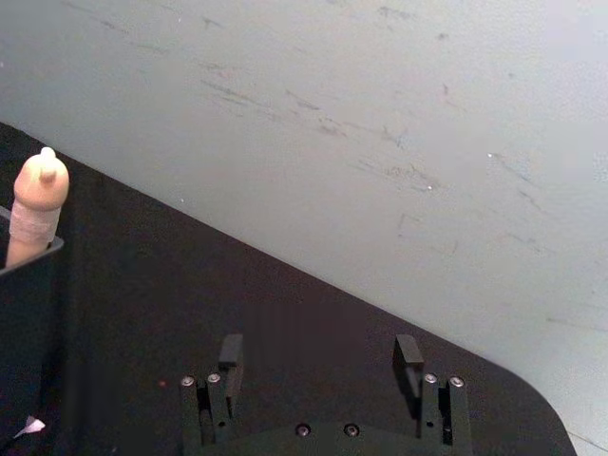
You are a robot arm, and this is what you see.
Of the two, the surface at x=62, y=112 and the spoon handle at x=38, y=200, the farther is the surface at x=62, y=112.
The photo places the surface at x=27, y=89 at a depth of 48.7 cm.
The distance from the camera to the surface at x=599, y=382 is 42.1 cm.
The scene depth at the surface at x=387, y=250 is 42.8 cm.
